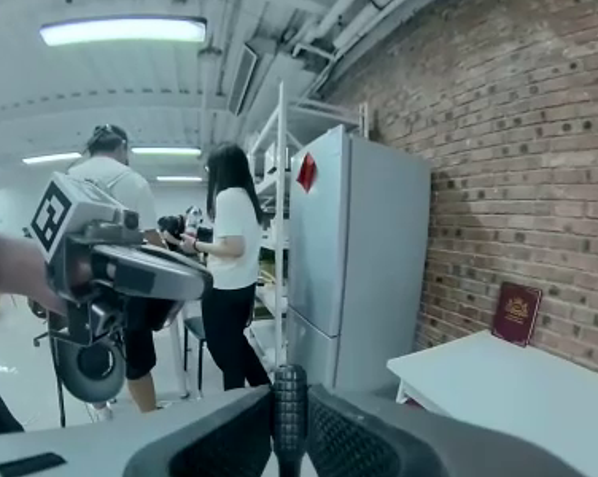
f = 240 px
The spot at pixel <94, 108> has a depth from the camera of 7.1 feet.
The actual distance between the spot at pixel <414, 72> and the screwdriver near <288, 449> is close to 5.7 feet.
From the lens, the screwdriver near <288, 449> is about 0.3 feet away.
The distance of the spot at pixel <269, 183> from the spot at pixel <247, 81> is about 4.4 feet.
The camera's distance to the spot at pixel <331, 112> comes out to 5.0 feet.
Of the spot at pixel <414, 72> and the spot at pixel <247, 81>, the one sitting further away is the spot at pixel <247, 81>.
